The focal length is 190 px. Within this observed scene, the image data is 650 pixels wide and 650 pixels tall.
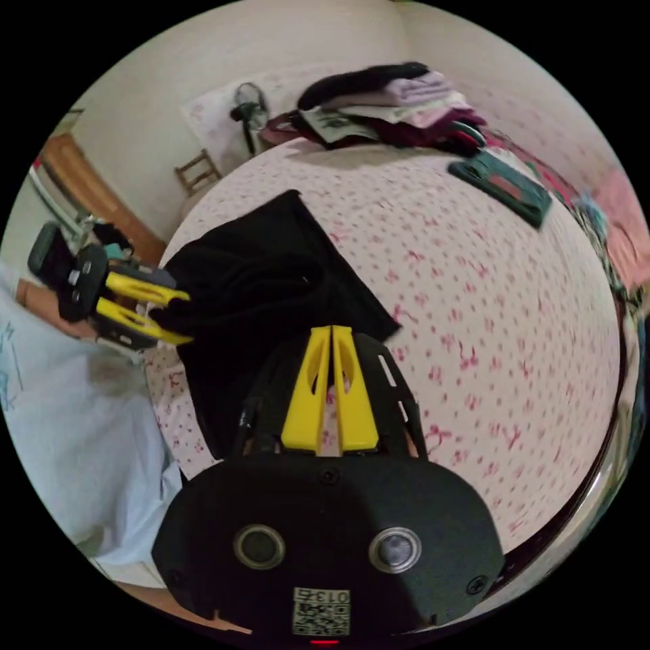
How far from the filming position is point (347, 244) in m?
0.251

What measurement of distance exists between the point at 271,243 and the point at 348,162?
32.5 centimetres

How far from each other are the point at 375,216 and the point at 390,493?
0.324m

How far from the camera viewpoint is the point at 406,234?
0.792ft

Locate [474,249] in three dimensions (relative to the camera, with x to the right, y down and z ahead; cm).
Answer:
(21.8, -11.6, 21.4)

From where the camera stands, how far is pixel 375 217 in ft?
0.866

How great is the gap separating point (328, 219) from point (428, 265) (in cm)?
17.3

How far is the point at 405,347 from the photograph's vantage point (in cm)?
18.6

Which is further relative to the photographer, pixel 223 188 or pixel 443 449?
pixel 223 188

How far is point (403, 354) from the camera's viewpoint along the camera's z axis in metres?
0.184

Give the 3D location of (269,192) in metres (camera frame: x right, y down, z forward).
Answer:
(-0.132, -0.311, 0.357)

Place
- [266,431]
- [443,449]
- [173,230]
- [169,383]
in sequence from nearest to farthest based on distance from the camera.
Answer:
[266,431], [443,449], [169,383], [173,230]

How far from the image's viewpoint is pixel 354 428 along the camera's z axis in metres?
0.063

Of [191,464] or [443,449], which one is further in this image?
[191,464]

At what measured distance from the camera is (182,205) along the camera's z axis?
1.207 m

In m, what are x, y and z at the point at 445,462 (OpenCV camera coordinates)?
(0.117, 0.131, 0.136)

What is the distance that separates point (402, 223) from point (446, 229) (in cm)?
7.1

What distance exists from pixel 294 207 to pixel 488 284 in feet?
1.083

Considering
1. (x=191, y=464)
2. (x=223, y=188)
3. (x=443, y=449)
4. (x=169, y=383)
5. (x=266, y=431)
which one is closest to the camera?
(x=266, y=431)

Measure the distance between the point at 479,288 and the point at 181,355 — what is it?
41.5 centimetres

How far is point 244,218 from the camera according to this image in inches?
12.20

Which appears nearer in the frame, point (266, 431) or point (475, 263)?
point (266, 431)

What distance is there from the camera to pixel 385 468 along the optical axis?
4.5 centimetres
